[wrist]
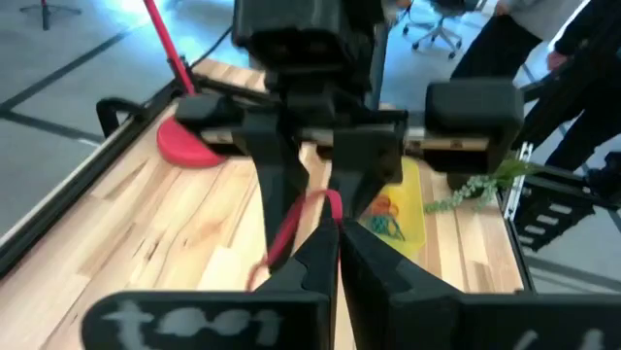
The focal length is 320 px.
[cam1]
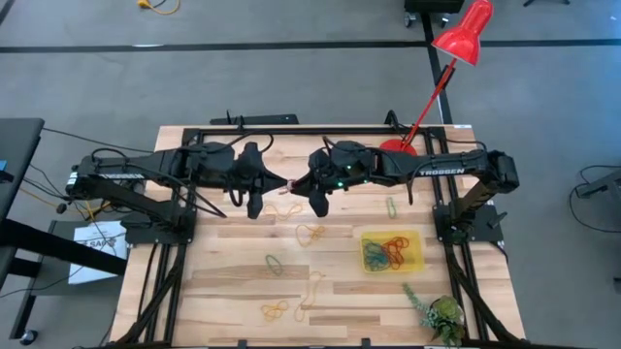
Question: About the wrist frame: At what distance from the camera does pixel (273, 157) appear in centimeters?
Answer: The depth is 17.2 centimetres.

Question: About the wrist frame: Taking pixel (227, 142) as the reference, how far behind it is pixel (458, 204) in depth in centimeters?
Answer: By about 41.5 centimetres.

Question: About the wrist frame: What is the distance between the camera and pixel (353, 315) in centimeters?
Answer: Looks like 8.7 centimetres.

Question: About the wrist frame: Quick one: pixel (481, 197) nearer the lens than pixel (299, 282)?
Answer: no

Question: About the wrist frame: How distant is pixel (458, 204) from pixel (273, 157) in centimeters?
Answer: roughly 54.9 centimetres

